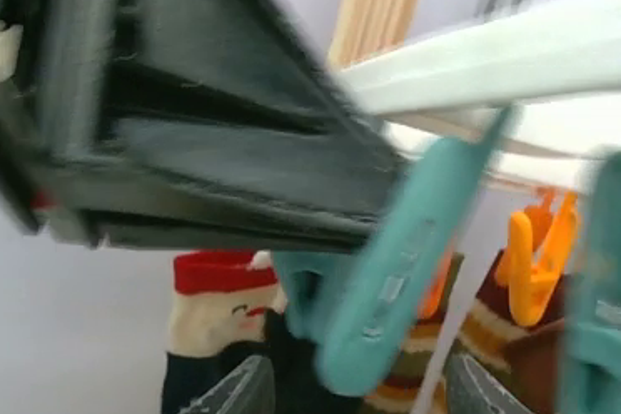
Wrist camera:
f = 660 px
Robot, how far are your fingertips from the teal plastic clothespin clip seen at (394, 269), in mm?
25
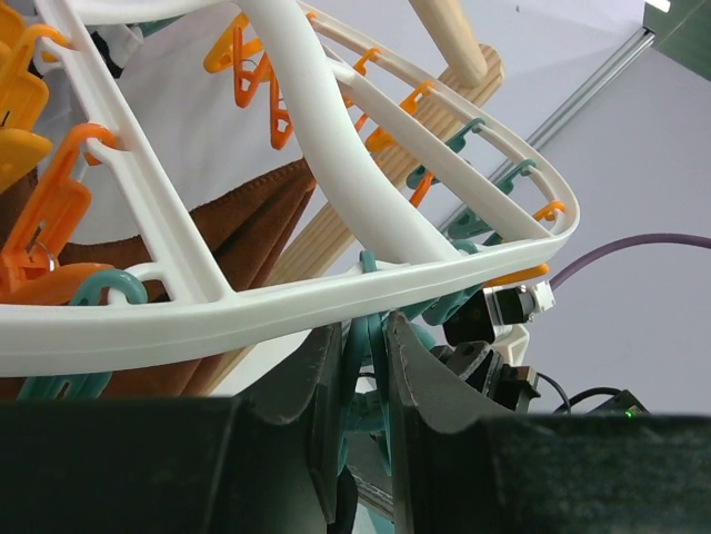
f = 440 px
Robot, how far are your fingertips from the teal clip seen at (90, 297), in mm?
83
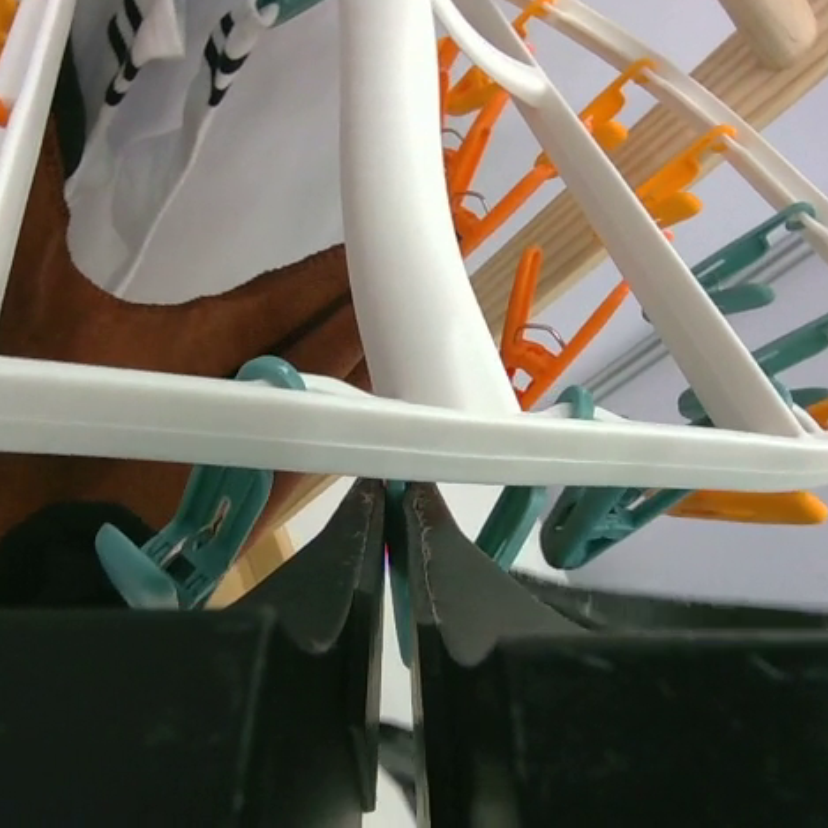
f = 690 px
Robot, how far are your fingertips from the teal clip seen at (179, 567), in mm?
46
